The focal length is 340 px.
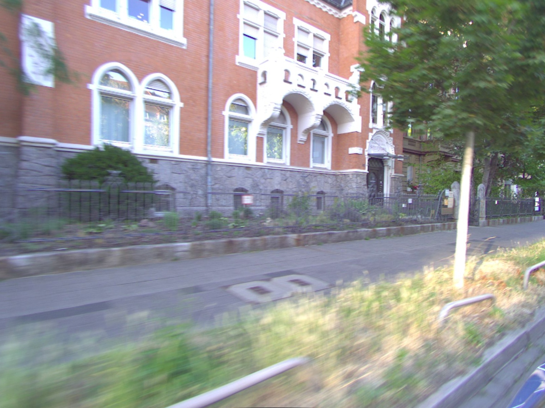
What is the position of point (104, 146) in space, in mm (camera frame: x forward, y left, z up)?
(9274, 4587, 1511)

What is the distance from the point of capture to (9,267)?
4.84 meters

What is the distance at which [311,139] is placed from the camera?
662 inches

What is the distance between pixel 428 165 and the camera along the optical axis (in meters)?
20.2

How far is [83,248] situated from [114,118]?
7215mm

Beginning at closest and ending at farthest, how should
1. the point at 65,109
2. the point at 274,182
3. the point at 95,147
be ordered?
1. the point at 95,147
2. the point at 65,109
3. the point at 274,182

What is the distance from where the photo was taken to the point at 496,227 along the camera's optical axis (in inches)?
571

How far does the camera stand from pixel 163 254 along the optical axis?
6.20 meters

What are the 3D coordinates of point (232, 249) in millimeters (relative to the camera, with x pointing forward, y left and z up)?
(7117, 844, -907)

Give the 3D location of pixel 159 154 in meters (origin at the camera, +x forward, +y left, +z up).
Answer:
(12.01, 3.97, 1.68)

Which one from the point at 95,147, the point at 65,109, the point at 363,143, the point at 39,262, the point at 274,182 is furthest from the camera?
the point at 363,143

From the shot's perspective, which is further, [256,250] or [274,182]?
[274,182]

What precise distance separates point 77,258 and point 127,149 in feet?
22.3

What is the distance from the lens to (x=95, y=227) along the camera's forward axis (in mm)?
7123

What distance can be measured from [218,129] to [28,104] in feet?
20.4

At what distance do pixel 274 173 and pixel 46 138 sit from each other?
8734 mm

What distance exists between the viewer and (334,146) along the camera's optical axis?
1792 centimetres

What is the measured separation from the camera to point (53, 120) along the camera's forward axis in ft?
33.2

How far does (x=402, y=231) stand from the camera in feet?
37.1

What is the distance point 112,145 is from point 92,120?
0.93m

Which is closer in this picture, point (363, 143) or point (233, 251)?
point (233, 251)

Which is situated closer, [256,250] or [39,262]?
[39,262]

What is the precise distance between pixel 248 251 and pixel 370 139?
12.5 metres
